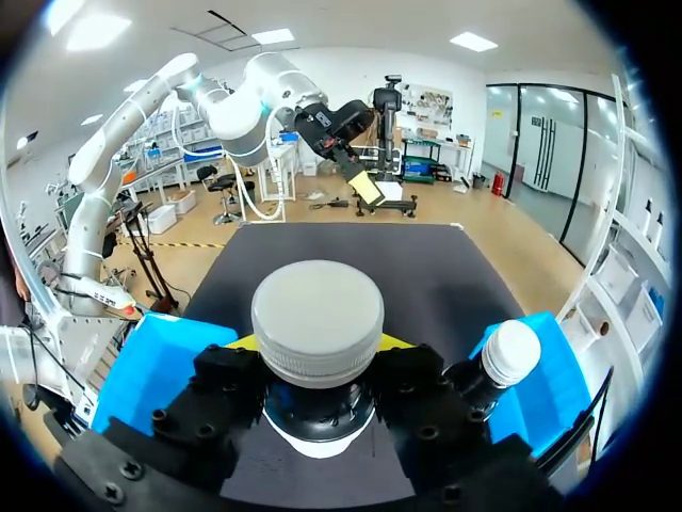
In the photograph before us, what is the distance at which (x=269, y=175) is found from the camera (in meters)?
2.913

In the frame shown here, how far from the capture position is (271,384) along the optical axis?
85mm

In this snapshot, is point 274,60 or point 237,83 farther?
point 237,83

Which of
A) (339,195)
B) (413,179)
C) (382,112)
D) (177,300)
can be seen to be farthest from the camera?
(413,179)

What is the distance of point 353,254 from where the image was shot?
0.519 metres

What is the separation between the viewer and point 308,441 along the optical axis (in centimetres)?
8.4

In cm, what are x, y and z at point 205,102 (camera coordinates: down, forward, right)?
(-35.9, 40.3, -30.2)

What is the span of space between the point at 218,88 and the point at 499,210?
11.817 ft

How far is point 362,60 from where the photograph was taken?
2886mm

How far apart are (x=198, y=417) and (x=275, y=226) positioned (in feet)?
1.981

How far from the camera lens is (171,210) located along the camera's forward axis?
226.6 centimetres

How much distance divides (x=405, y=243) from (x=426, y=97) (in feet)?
13.700

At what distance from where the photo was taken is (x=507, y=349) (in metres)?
0.089

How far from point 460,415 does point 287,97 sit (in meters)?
0.405

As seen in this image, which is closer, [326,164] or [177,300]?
[177,300]

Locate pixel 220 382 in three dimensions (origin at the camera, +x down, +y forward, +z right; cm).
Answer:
(4.9, 6.6, -4.0)

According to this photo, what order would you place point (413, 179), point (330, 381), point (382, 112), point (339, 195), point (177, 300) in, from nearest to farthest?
point (330, 381) → point (177, 300) → point (382, 112) → point (339, 195) → point (413, 179)

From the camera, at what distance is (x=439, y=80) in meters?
2.946

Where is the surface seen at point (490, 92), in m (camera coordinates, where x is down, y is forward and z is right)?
(-3.155, 2.768, 3.247)

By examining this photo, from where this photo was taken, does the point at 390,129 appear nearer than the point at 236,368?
No

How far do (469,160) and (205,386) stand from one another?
16.060 ft

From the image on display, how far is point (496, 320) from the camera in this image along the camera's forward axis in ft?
1.064

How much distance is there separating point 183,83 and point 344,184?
301.0 cm
